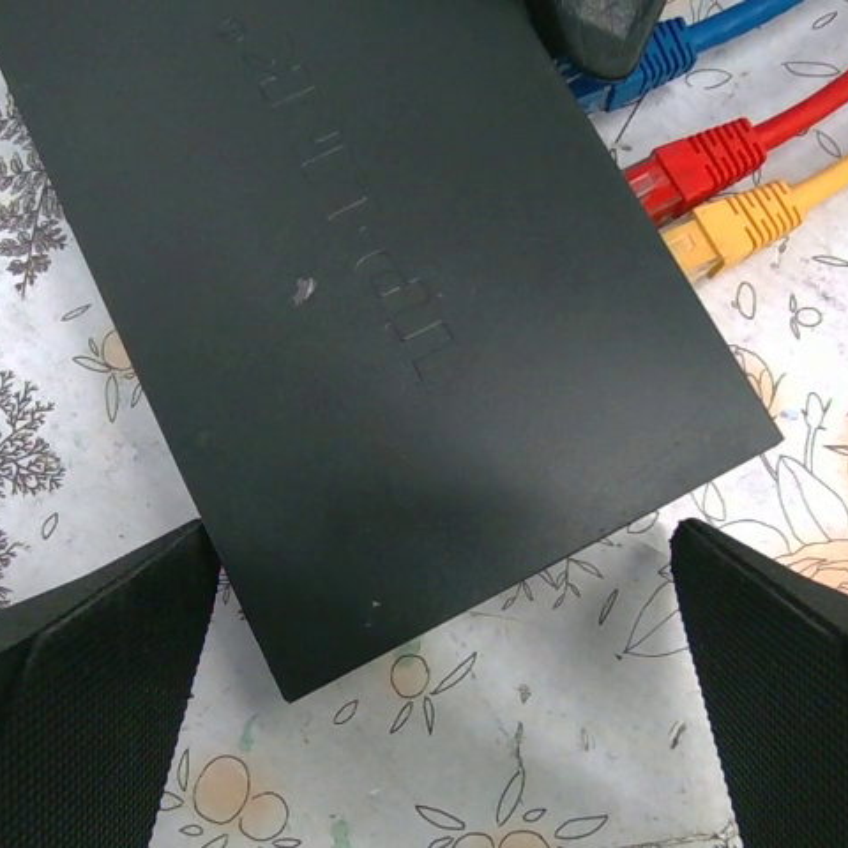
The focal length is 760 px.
what sideways move puts the gripper in line with the red plug at pixel column 702, row 163?
Answer: Right by 5.2 centimetres.
Determine if the end effector, advanced 3 centimetres along its pointing direction, would still be short of the red plug at pixel column 702, row 163.
Answer: Yep.
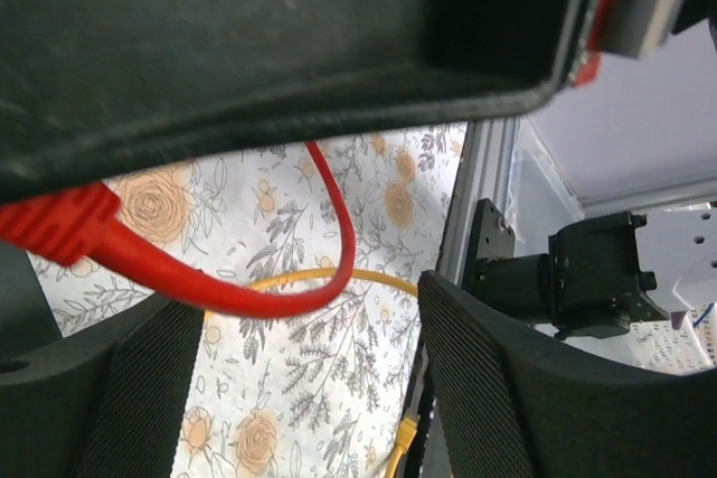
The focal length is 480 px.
what sideways move puts the gripper in line with the yellow plug at pixel column 407, row 424?
Answer: Right by 6.7 centimetres.
Determine if the end effector, advanced 6.1 centimetres along its pointing direction, would still be short of the yellow plug at pixel column 407, row 424.
Answer: Nope.
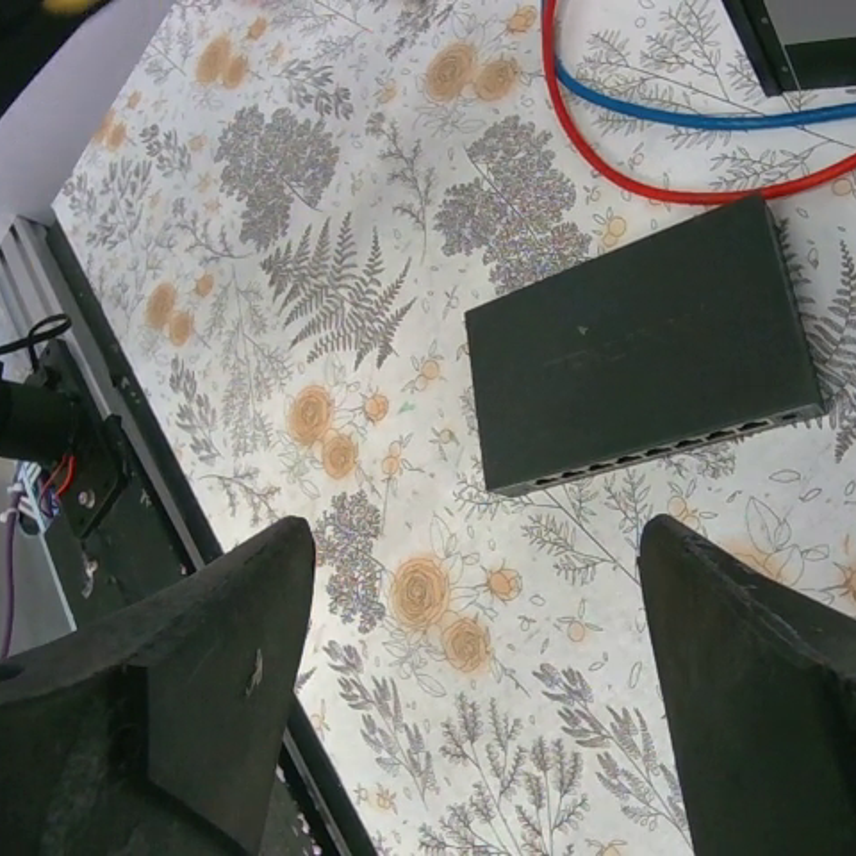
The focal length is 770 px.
what sideways move puts the gripper in line with the black TP-Link switch at pixel column 642, row 361?
Answer: Right by 7.5 centimetres.
Determine if the end effector, advanced 30 centimetres along its pointing direction, would still be short of the black TP-Link switch at pixel column 642, row 361.
Answer: Nope.
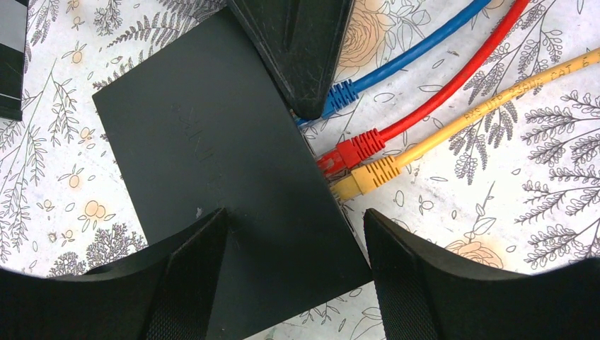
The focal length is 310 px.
what sideways move puts the gripper in line with the red plug at pixel column 359, row 148?
Answer: Right by 3.1 centimetres.
Determine if the end effector, advanced 1.2 centimetres along its pointing direction, would still be short of the red plug at pixel column 359, row 148.
Answer: Yep.
